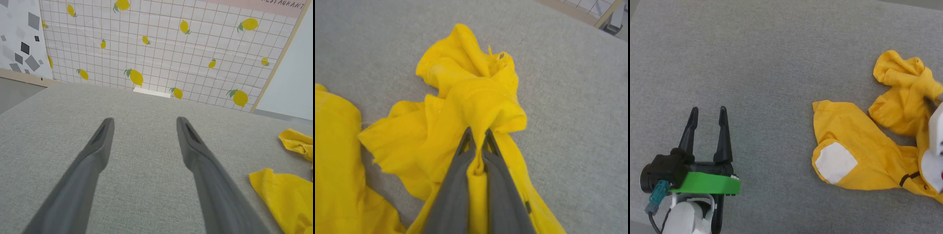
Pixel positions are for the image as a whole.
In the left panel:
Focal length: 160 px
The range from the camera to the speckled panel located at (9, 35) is 83.1 centimeters.
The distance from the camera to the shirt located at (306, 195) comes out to 20.7 centimeters.
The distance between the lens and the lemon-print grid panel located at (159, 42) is 79.2 centimeters.
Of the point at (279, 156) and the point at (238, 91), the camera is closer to the point at (279, 156).
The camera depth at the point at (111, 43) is 81.3 centimeters.
